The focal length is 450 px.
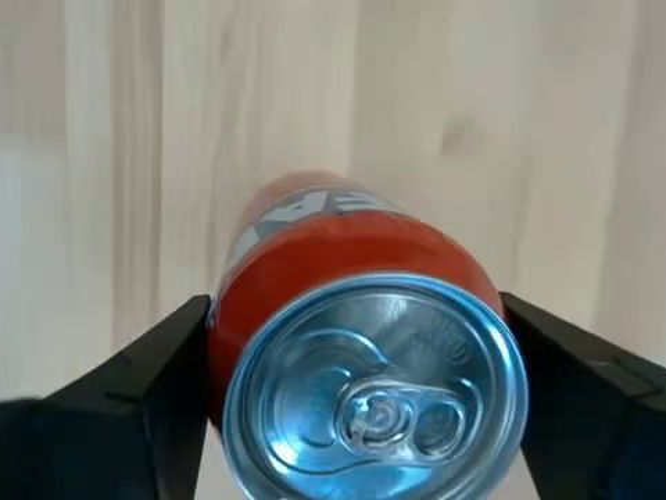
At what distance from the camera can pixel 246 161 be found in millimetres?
223

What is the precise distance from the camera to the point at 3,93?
20.6 cm

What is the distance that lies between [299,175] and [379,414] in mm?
163

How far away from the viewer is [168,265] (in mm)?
226

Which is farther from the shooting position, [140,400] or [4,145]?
[4,145]

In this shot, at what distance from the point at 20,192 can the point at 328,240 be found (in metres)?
0.204

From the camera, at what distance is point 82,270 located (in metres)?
0.221

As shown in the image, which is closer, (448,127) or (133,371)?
(133,371)

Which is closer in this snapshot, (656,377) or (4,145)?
(656,377)

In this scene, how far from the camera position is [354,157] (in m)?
0.228

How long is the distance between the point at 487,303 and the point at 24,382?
0.805 feet

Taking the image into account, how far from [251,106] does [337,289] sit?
0.169 m

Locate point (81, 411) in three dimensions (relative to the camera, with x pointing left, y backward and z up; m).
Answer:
(0.032, -0.055, -0.020)

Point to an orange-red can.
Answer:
(337, 278)

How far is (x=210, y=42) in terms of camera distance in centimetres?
21.3

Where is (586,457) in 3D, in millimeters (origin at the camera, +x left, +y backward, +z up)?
(-41, -76, -34)

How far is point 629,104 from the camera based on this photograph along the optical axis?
240 millimetres

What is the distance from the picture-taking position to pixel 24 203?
0.702 ft
